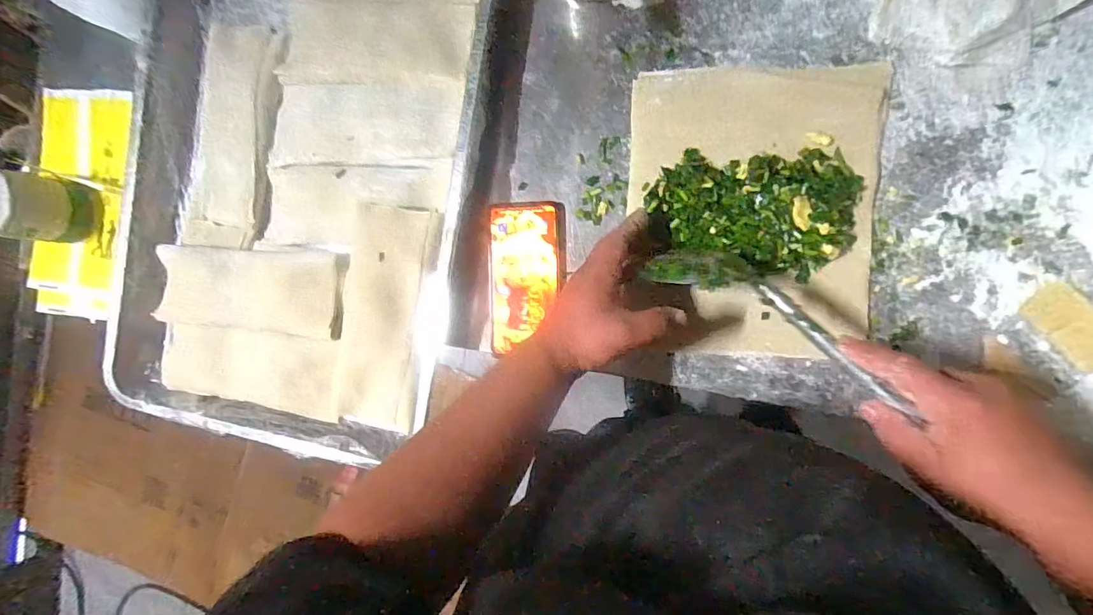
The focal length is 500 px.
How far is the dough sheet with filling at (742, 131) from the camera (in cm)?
46.7
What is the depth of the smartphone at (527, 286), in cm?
51.5
